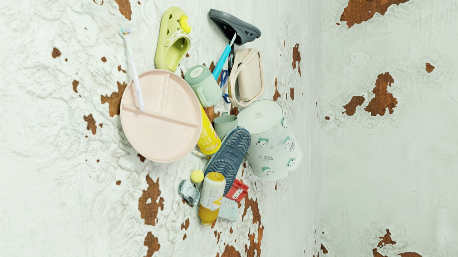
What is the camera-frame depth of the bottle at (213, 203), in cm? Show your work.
Opposite edges: (216, 172), (205, 227)
Actual span across the line of sight ~ 17.7 cm
Span in pixels = sqrt((216 - 205)**2 + (227 - 172)**2) = 56 px
Focal length ~ 330 px
Depth = focal length * actual span / span in pixels = 330 * 17.7 / 56 = 104.3 cm
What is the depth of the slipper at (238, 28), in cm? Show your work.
Opposite edges: (208, 12), (259, 37)
Actual span across the line of sight ~ 19.7 cm
Span in pixels = sqrt((259 - 208)**2 + (37 - 12)**2) = 57 px
Depth = focal length * actual span / span in pixels = 330 * 19.7 / 57 = 114.1 cm
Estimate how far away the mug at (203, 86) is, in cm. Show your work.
Opposite edges: (191, 67), (216, 104)
Actual span across the line of sight ~ 12.9 cm
Span in pixels = sqrt((216 - 191)**2 + (104 - 67)**2) = 45 px
Depth = focal length * actual span / span in pixels = 330 * 12.9 / 45 = 94.6 cm
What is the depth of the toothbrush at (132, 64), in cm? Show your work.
Opposite edges: (124, 27), (139, 110)
Actual span across the line of sight ~ 18.8 cm
Span in pixels = sqrt((139 - 124)**2 + (110 - 27)**2) = 84 px
Depth = focal length * actual span / span in pixels = 330 * 18.8 / 84 = 73.9 cm
